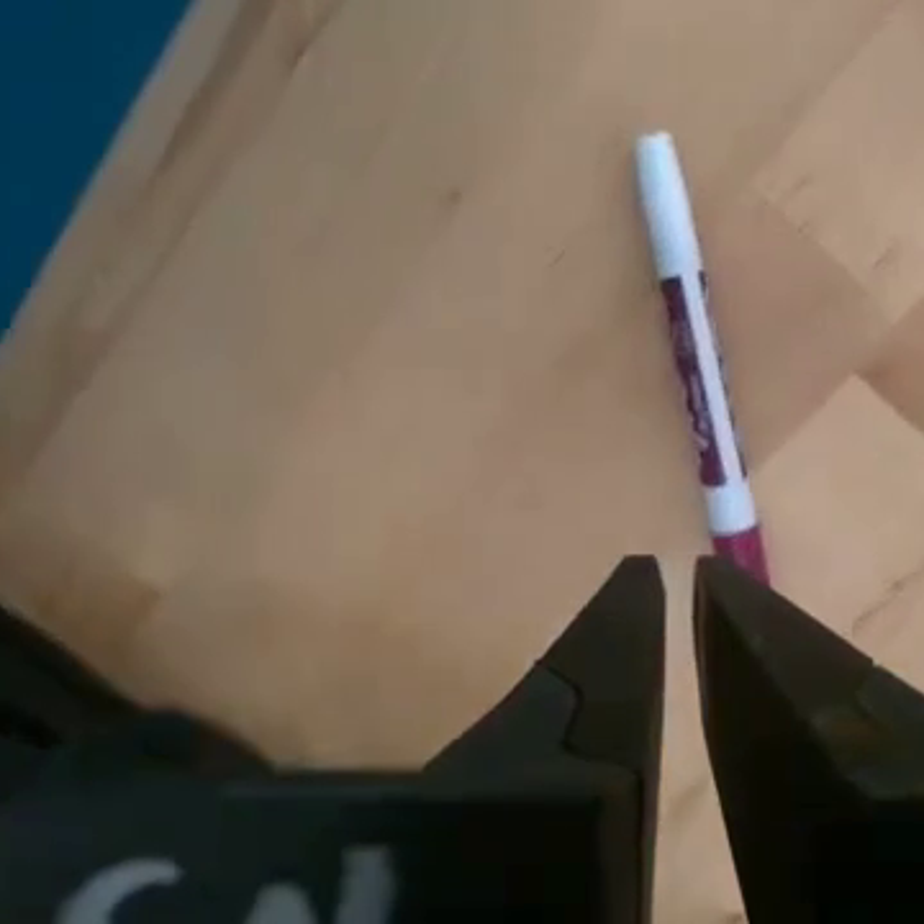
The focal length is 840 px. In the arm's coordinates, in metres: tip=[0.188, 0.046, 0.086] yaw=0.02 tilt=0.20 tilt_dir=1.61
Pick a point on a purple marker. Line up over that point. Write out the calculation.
Purple marker: pixel (694, 386)
Where the gripper would land: (635, 472)
Error right in the picture ≈ 0.012 m
Error up in the picture ≈ 0.022 m
Picture right, in the arm's axes = (cos(yaw), sin(yaw)) = (cos(0.02), sin(0.02)) = (1.000, 0.020)
Picture up, in the arm's axes = (-sin(yaw), cos(yaw)) = (-0.020, 1.000)
Move = error right * picture right + error up * picture up = 0.012 * (1.000, 0.020) + 0.022 * (-0.020, 1.000) = (0.012, 0.022) m
New position = tip + move = (0.188, 0.046) + (0.012, 0.022) = (0.200, 0.068) m
Distance to move = sqrt(0.012^2 + 0.022^2) = 0.025 m
Already lined up (within 0.02 m)? 0.025 >= 0.02, so no
